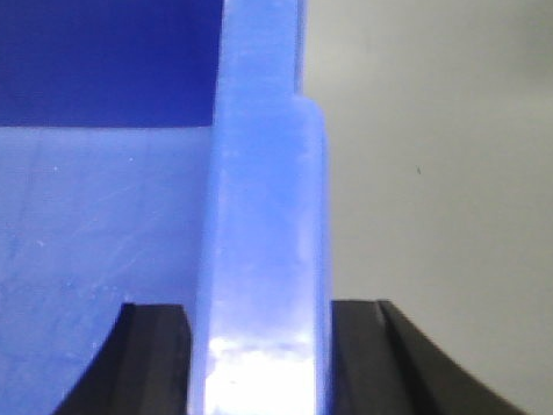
The depth of the spot at pixel (156, 384) is 8.8 centimetres.
Of the pair the spot at pixel (105, 401) and the spot at pixel (38, 151), the one farther out is the spot at pixel (38, 151).
Weighing the spot at pixel (57, 327) against the spot at pixel (270, 161) for camera distance, the nearer is the spot at pixel (270, 161).
The camera sees the spot at pixel (41, 119) at a depth of 29.6 centimetres.
In camera coordinates, the spot at pixel (18, 257) has a depth of 28.2 centimetres.
The straight-line distance between the spot at pixel (57, 327) and the spot at pixel (18, 257) is 4.4 centimetres.
A string stretched from the spot at pixel (41, 119) to the spot at pixel (38, 151) would measure 2.1 centimetres.
From the spot at pixel (156, 384) to the spot at pixel (105, 401) it is 0.8 centimetres.
